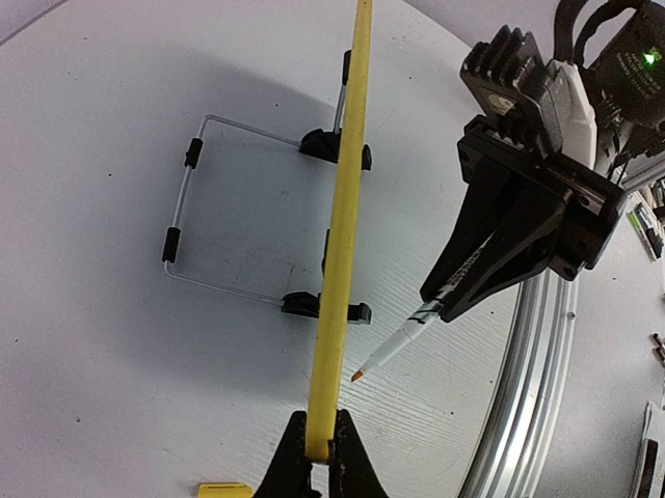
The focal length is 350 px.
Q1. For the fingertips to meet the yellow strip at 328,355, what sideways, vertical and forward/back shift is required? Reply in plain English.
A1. To get to the yellow strip at 328,355: 0 centimeters right, 4 centimeters up and 1 centimeter back.

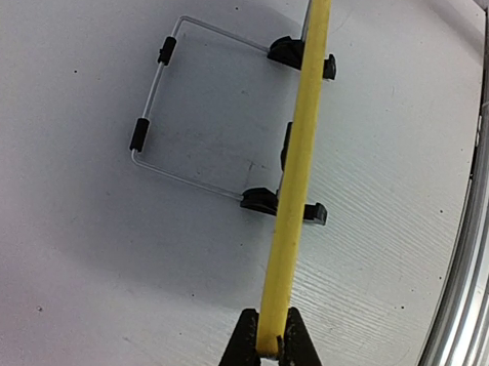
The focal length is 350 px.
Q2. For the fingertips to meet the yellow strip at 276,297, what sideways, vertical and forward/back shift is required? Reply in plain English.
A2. To get to the yellow strip at 276,297: 0 centimeters right, 3 centimeters up and 1 centimeter back.

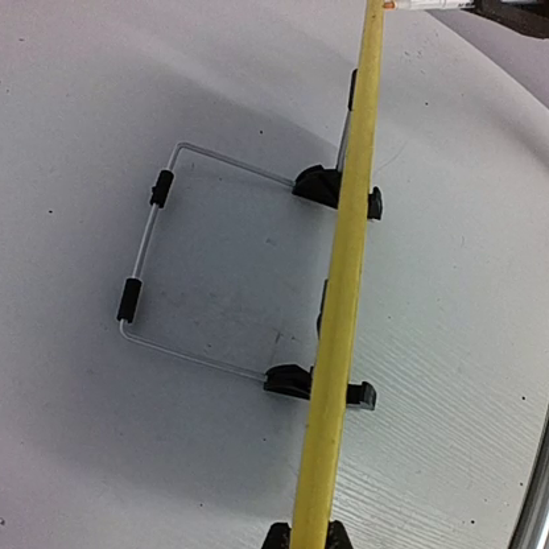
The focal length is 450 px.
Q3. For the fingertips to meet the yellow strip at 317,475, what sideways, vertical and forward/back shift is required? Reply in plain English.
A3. To get to the yellow strip at 317,475: 0 centimeters right, 3 centimeters up and 1 centimeter back.

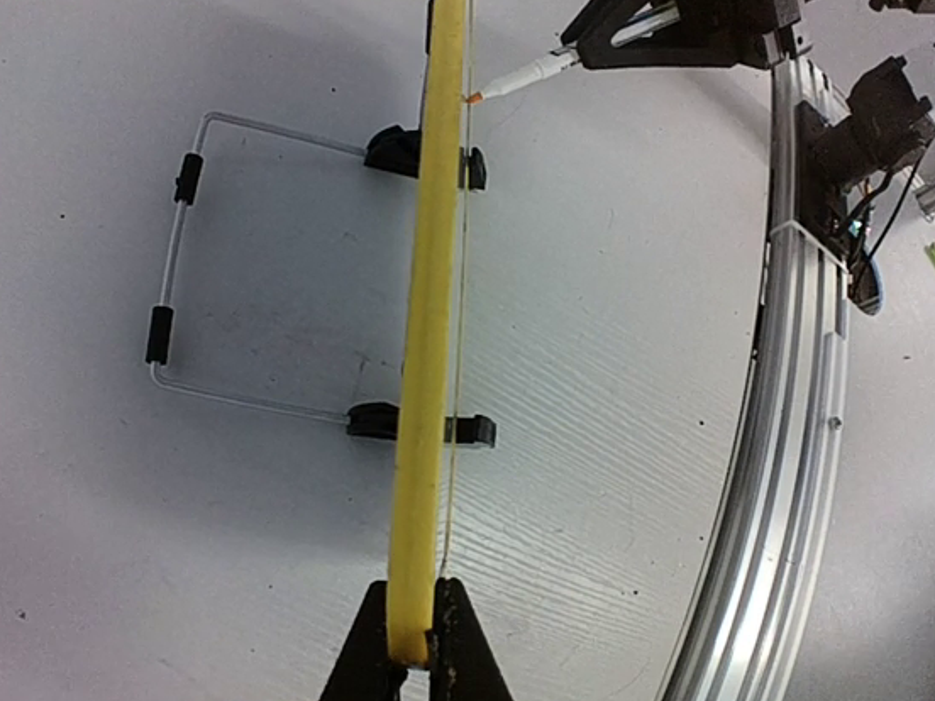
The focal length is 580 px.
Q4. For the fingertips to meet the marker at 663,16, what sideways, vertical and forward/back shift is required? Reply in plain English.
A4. To get to the marker at 663,16: 11 centimeters right, 11 centimeters up and 20 centimeters forward.

